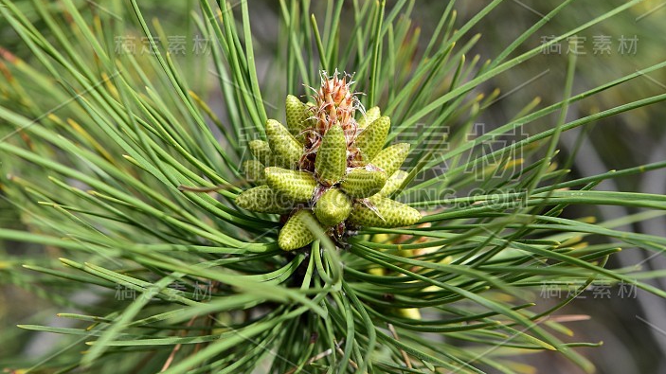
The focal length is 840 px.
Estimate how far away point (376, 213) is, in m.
0.214
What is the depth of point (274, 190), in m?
0.213
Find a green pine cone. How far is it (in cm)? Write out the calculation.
Location: (384, 213)
Edges: (351, 212), (421, 215)
Span in pixels = √((421 − 351)² + (215 − 212)²) = 70 px
True span ≈ 1.8 cm
Depth = focal length × true span / span in pixels = 840 × 1.8 / 70 = 21.6 cm
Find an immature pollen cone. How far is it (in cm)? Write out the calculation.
Location: (327, 168)
Edges: (238, 196), (408, 145)
Span in pixels = √((408 − 238)² + (196 − 145)²) = 177 px
True span ≈ 4.6 cm
Depth = focal length × true span / span in pixels = 840 × 4.6 / 177 = 21.8 cm
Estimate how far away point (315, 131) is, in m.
0.222
